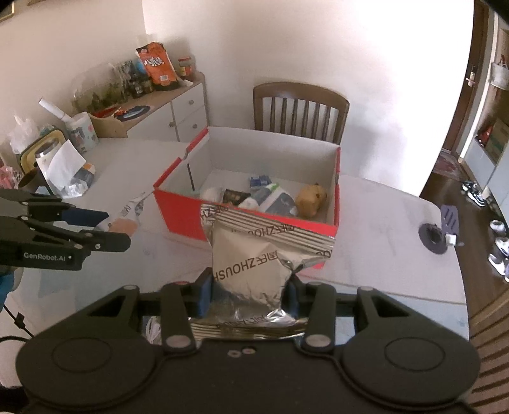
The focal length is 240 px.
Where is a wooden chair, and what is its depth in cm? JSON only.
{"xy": [298, 90], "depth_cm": 96.8}
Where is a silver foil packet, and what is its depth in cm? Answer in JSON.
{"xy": [254, 258], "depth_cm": 12.8}
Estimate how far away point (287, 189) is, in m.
0.493
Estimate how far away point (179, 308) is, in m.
0.074
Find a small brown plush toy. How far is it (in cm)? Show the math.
Pixel: (311, 197)
Edge pixels: (298, 194), (321, 208)
Apparent size = sqrt((321 - 298)^2 + (208 - 194)^2) = 27 px
True size: about 5.0 cm
Distance = focal length * true size / apparent size = 240 * 5.0 / 27 = 44.4 cm
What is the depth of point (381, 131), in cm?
99.0
